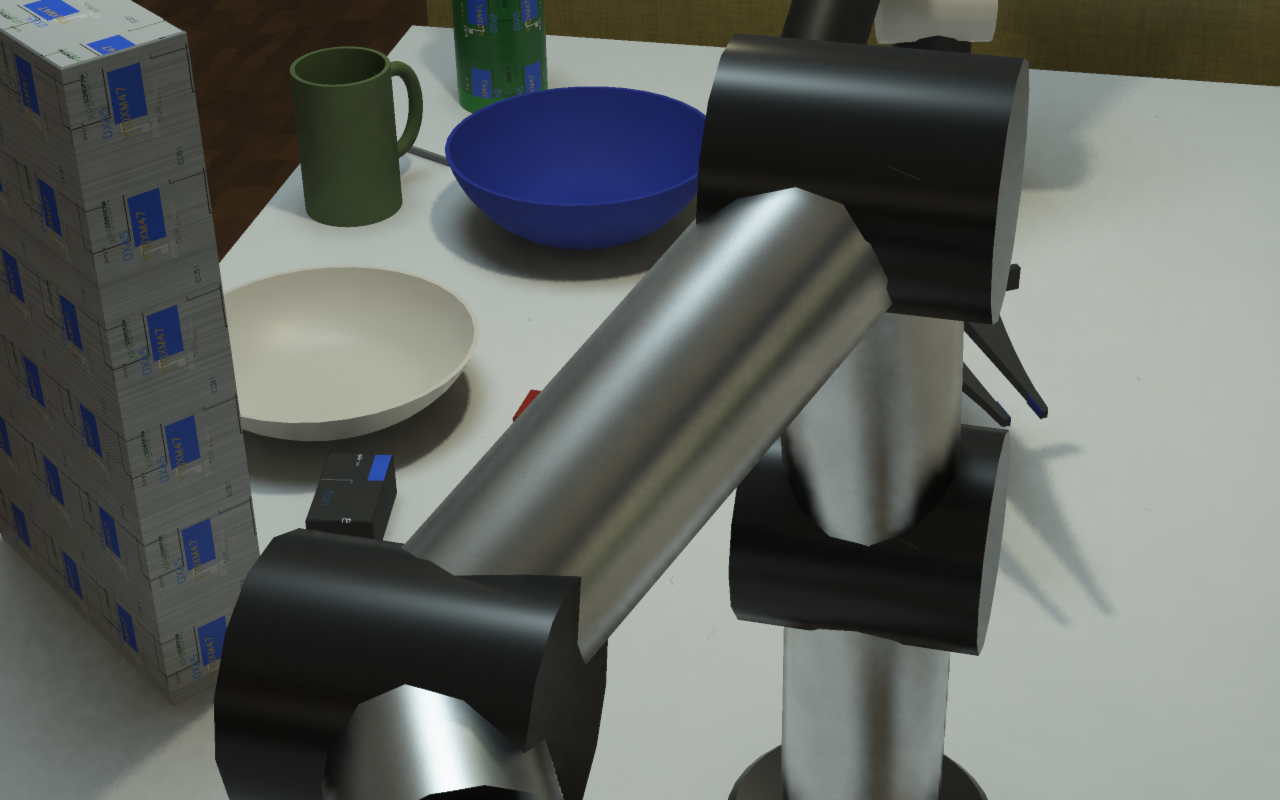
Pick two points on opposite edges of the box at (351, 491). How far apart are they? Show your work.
True span ≈ 4.2 cm
Endpoints: (317, 487), (394, 498)
Span in the image = √((394 - 317)² + (498 - 487)²) = 78 px
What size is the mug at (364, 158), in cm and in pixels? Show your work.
True span ≈ 11.9 cm
Endpoints: (352, 47), (372, 223)
Span in the image = √((372 - 352)² + (223 - 47)²) = 177 px
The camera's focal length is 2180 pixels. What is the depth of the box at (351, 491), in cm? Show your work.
Depth = focal length × true span / span in the image = 2180 × 4.2 / 78 = 117.4 cm
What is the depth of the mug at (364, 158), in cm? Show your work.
Depth = focal length × true span / span in the image = 2180 × 11.9 / 177 = 146.6 cm
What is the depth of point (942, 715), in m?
0.875
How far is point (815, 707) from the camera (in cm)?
86.1
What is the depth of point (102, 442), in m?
0.988
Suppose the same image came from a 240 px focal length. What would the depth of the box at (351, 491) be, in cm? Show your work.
Depth = focal length × true span / span in the image = 240 × 4.2 / 78 = 12.9 cm
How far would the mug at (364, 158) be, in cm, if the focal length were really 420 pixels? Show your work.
Depth = focal length × true span / span in the image = 420 × 11.9 / 177 = 28.2 cm
